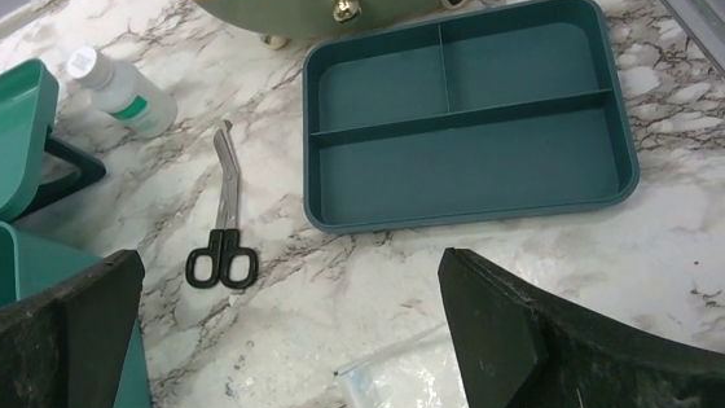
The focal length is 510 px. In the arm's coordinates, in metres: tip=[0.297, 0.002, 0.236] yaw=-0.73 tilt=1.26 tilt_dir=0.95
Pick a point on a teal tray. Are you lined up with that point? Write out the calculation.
Teal tray: at (484, 115)
Where the gripper would land if lowered straight down: (409, 331)
Gap right in the picture ≈ 0.068 m
Gap up in the picture ≈ 0.143 m
Picture right, in the arm's axes = (cos(yaw), sin(yaw)) = (cos(-0.73), sin(-0.73)) = (0.745, -0.667)
Picture up, in the arm's axes = (-sin(yaw), cos(yaw)) = (0.667, 0.745)
Move = gap right * picture right + gap up * picture up = 0.068 * (0.745, -0.667) + 0.143 * (0.667, 0.745) = (0.146, 0.061) m
Target = tip + move = (0.297, 0.002) + (0.146, 0.061) = (0.443, 0.063) m
Distance to move = sqrt(0.146^2 + 0.061^2) = 0.158 m
Lined up (within 0.02 m)? 0.158 >= 0.02, so no
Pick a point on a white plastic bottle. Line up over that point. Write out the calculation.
White plastic bottle: at (122, 91)
Where the gripper would land if lowered straight down: (409, 331)
Gap right in the picture ≈ -0.201 m
Gap up in the picture ≈ 0.188 m
Picture right, in the arm's axes = (cos(yaw), sin(yaw)) = (cos(-0.73), sin(-0.73)) = (0.745, -0.667)
Picture up, in the arm's axes = (-sin(yaw), cos(yaw)) = (0.667, 0.745)
Move = gap right * picture right + gap up * picture up = -0.201 * (0.745, -0.667) + 0.188 * (0.667, 0.745) = (-0.024, 0.274) m
Target = tip + move = (0.297, 0.002) + (-0.024, 0.274) = (0.273, 0.276) m
Distance to move = sqrt((-0.024)^2 + 0.274^2) = 0.275 m
Lined up to begin with (within 0.02 m)? 0.275 >= 0.02, so no
